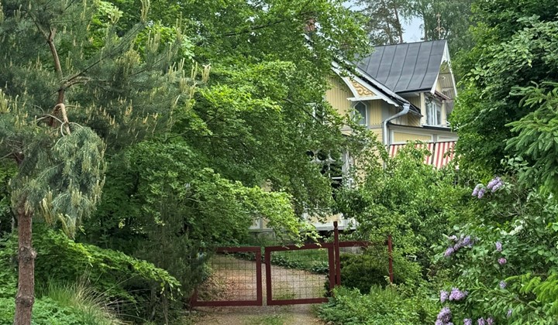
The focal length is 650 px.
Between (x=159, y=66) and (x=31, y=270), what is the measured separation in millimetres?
2474

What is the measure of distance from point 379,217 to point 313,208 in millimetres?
1482

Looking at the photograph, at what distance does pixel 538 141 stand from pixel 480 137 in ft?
20.9

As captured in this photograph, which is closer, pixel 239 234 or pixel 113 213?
pixel 113 213

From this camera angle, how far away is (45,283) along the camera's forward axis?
9.37 meters

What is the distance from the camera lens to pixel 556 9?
335 inches

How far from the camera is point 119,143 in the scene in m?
6.68

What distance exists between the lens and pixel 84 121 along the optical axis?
21.7ft

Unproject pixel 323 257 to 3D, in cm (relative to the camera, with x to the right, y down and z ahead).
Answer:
(125, 267, 1842)

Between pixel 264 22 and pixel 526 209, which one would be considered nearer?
pixel 526 209

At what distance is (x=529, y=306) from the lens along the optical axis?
17.2 ft

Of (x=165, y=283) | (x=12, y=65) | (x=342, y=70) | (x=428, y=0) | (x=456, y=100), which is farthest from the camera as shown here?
(x=428, y=0)

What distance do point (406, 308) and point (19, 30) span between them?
707 centimetres

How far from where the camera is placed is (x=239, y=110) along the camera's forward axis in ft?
32.4

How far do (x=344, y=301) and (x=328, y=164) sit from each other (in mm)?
3807

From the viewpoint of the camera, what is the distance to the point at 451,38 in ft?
134

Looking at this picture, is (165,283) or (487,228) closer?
(487,228)

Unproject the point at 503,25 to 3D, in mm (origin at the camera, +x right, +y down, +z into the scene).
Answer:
(3119, -1912, 9102)

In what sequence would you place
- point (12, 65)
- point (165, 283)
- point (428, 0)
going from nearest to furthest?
point (12, 65) < point (165, 283) < point (428, 0)

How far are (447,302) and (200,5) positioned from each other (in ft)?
25.3

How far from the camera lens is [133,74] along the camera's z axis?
659cm

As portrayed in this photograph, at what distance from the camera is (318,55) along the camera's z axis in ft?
47.1

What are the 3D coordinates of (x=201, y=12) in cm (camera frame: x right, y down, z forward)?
(-145, -281, 1229)
